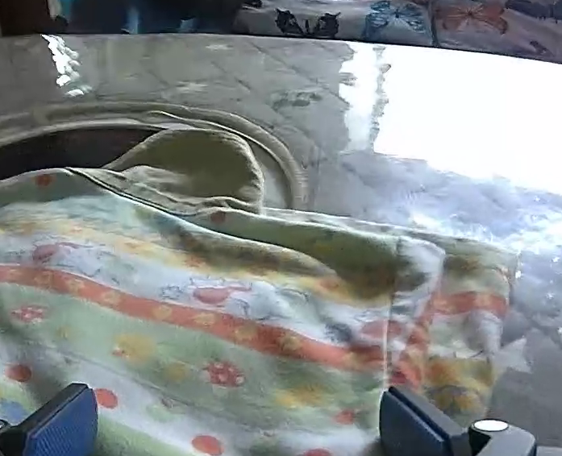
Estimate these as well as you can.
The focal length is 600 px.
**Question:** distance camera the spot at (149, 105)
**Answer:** 43.4 centimetres

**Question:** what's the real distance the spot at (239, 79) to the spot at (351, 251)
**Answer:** 27.3 centimetres

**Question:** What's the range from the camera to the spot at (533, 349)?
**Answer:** 21.6 centimetres

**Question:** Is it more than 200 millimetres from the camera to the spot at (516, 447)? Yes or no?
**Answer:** no

